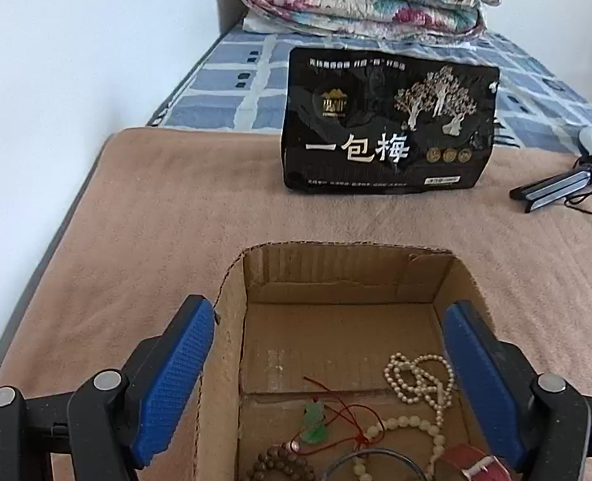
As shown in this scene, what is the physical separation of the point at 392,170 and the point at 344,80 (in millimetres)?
109

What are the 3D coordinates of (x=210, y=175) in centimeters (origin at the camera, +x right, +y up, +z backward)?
(-9.7, 7.2, -42.9)

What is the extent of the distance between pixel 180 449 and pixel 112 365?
0.083m

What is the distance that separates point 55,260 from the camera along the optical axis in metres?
0.323

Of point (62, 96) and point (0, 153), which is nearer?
point (0, 153)

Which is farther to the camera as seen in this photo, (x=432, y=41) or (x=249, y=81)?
(x=432, y=41)

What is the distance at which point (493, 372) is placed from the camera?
0.260 feet

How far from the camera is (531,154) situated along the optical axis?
0.493m

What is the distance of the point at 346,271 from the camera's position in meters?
0.286

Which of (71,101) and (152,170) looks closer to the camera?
(71,101)

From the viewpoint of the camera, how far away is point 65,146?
1.181 ft

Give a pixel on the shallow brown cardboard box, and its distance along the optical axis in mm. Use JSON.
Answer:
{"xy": [349, 268], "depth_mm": 285}

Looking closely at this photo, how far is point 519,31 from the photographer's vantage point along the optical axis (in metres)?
1.272

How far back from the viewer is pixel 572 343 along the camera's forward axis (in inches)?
10.71

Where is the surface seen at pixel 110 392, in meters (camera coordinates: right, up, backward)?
(-0.041, -0.034, -0.074)

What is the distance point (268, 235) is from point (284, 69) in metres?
0.498

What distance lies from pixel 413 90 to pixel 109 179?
1.136ft

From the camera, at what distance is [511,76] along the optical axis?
32.54 inches
